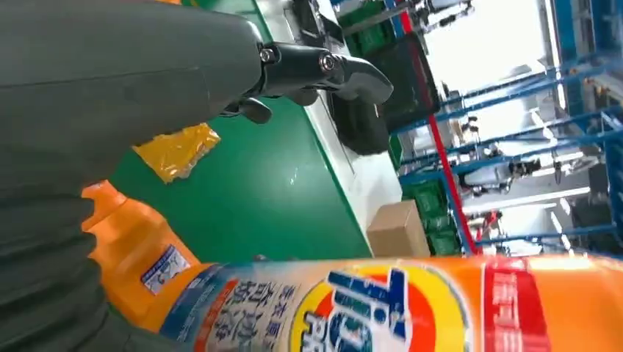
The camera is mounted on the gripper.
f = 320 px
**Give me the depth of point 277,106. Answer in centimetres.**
65.0

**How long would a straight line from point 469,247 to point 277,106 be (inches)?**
94.3

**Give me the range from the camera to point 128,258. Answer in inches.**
10.7

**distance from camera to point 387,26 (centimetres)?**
206.4

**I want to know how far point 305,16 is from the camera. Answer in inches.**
30.4

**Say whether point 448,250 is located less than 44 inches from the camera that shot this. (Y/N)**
N.

